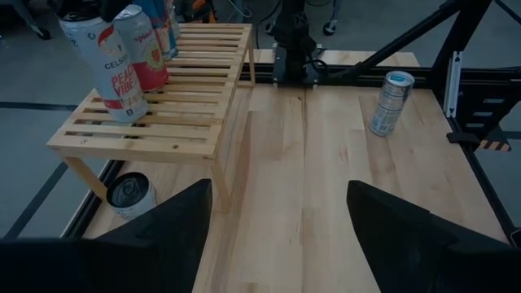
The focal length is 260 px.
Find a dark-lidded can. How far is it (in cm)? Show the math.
Pixel: (93, 35)
Edges: (91, 69), (125, 49)
Apparent size = sqrt((125 - 91)**2 + (69 - 49)**2) = 39 px
Actual size ~ 5.0 cm
Distance from the camera = focal length * actual size / apparent size = 260 * 5.0 / 39 = 33.3 cm
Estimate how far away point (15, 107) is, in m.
2.149
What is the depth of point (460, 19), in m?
0.561
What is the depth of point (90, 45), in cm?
30.9
